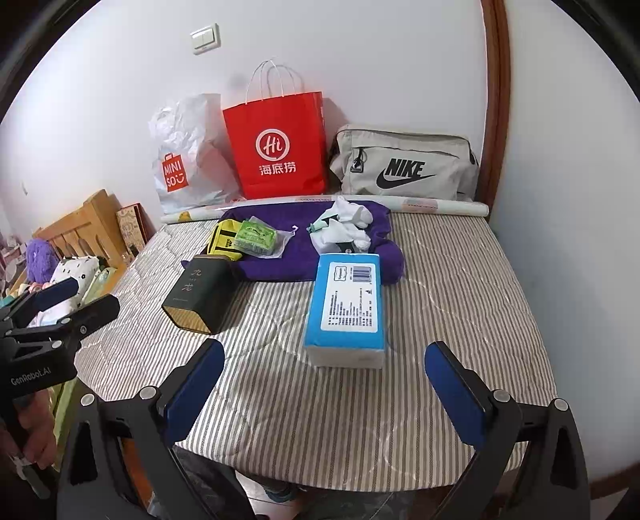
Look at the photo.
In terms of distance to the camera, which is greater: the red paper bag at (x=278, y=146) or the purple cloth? The red paper bag.
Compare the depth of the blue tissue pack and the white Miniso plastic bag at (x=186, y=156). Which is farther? The white Miniso plastic bag.
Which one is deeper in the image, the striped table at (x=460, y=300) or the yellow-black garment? The yellow-black garment.
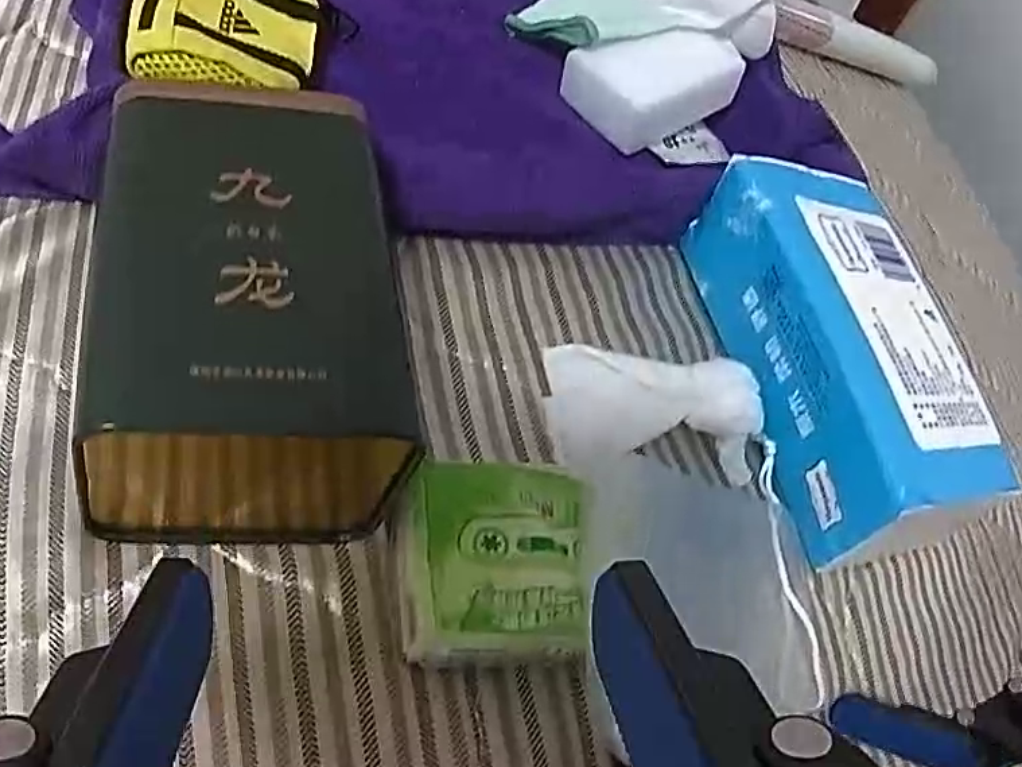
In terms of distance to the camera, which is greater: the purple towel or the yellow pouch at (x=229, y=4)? The purple towel.
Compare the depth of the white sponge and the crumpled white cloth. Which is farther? The white sponge.
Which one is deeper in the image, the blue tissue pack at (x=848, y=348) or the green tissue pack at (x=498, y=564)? The blue tissue pack.
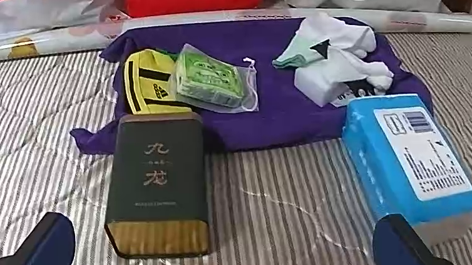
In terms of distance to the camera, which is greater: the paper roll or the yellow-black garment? The paper roll.
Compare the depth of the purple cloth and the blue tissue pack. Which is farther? The purple cloth.
